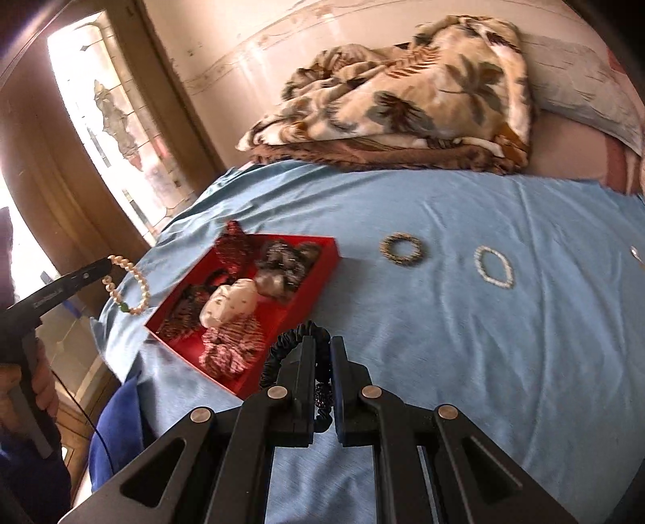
<question>Report the depth value at the spot at column 473, row 300. (Unit: cm)</question>
<answer>Roughly 23.8 cm</answer>
<question>Where in the image do you see a can, and how far from the camera (in cm)?</question>
<answer>Not in this picture</answer>
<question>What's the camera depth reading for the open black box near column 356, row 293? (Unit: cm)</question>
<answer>Not in this picture</answer>
<question>Work out how far the spot at column 415, row 387 is from the spot at column 526, row 241. (Unit: cm)</question>
<answer>Roughly 26.4 cm</answer>
